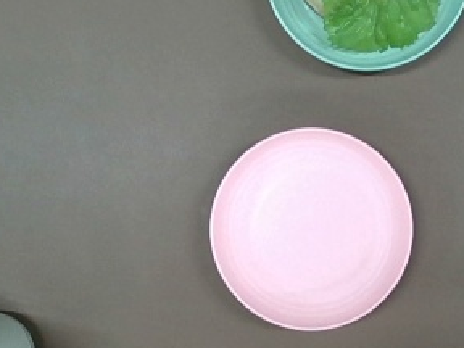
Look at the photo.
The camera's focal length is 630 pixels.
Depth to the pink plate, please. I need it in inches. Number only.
25.0

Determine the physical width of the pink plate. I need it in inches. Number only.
7.9

